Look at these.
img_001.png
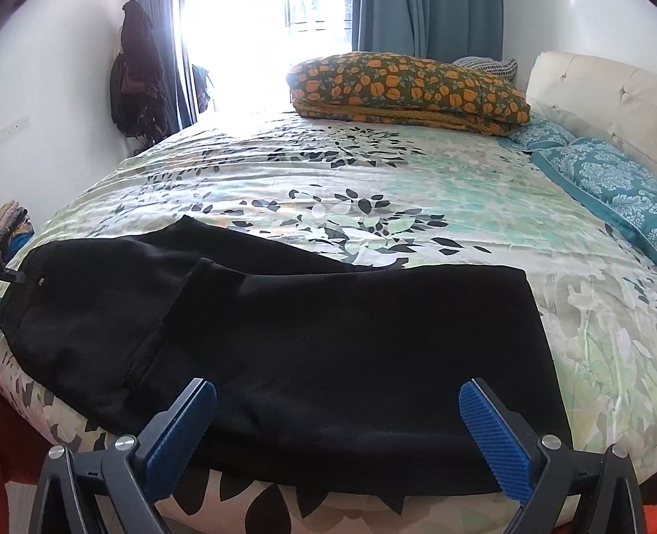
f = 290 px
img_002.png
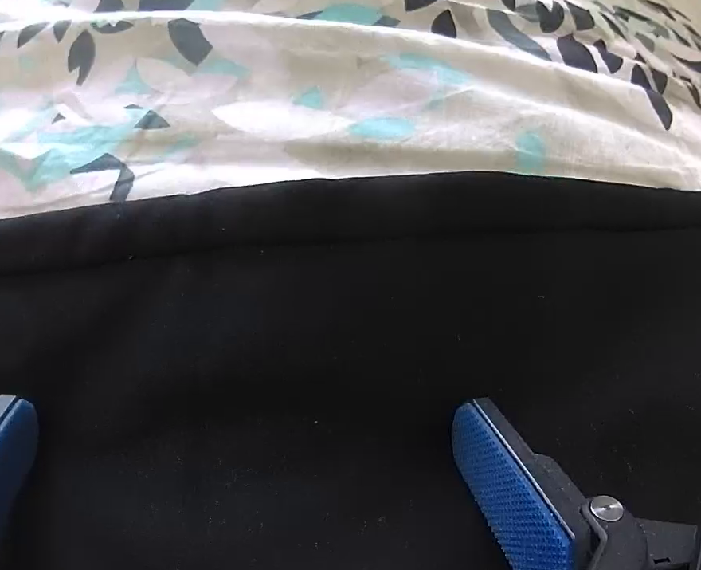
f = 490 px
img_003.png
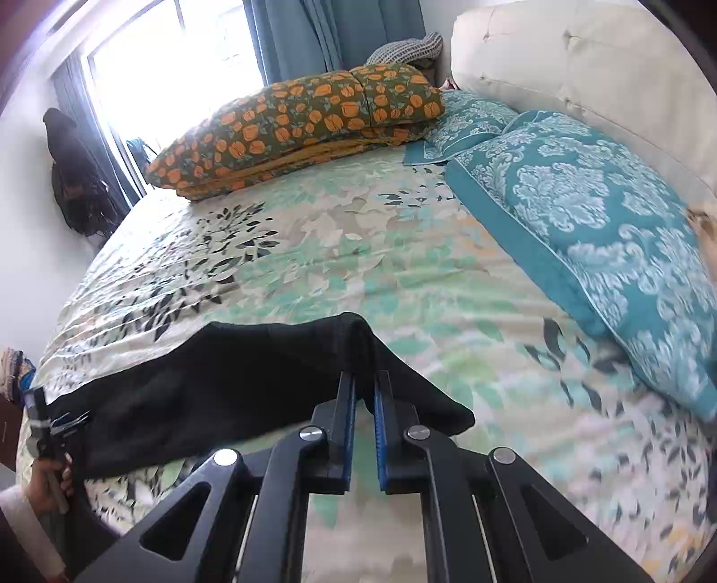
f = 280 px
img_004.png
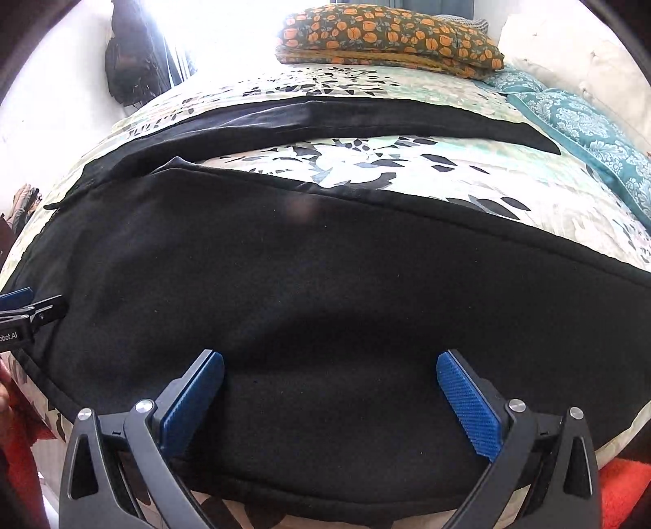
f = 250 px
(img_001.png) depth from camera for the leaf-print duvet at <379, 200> About 42.8 centimetres
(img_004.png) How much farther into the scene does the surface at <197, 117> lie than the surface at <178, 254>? About 19.9 centimetres
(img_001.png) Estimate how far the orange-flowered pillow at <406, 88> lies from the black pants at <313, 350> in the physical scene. About 103.1 centimetres
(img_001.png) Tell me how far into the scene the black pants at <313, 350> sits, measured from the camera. About 19.3 centimetres
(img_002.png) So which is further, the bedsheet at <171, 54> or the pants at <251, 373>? The bedsheet
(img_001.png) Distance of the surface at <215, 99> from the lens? About 288.7 centimetres
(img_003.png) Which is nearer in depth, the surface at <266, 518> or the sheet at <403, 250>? The surface at <266, 518>
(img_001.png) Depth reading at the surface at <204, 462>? About 13.2 centimetres
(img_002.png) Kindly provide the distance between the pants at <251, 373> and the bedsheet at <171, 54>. About 13.2 centimetres
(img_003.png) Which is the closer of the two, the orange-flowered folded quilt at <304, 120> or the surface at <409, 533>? The surface at <409, 533>
